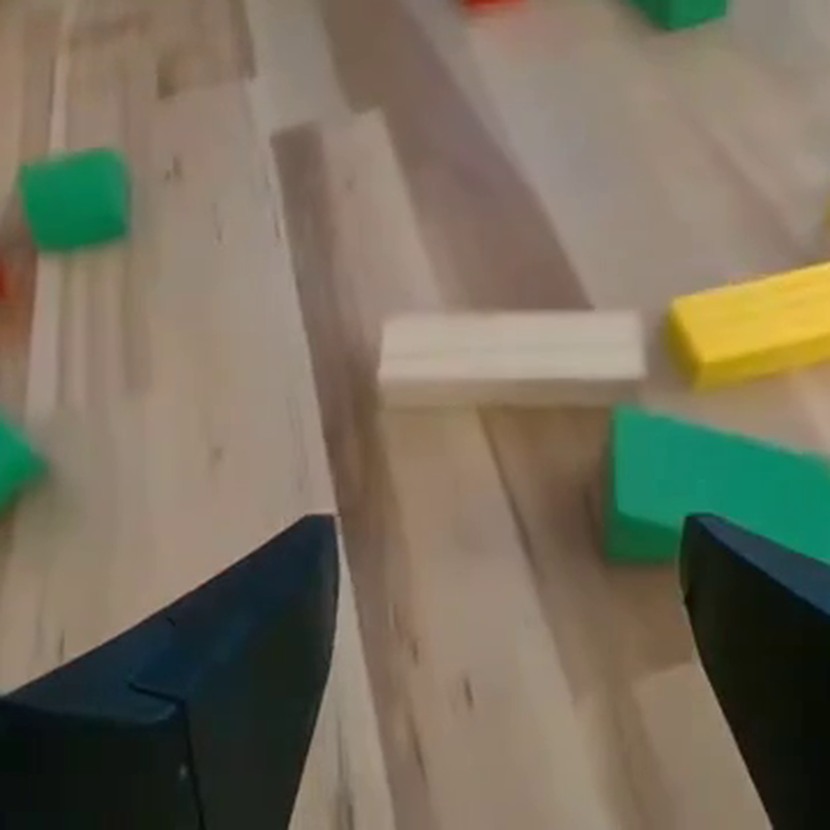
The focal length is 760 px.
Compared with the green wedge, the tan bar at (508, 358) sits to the left in the photo.
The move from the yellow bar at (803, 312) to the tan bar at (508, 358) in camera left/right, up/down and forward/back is 81 millimeters left, 13 millimeters down and 1 millimeter back.
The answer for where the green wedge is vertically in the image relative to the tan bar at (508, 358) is down.
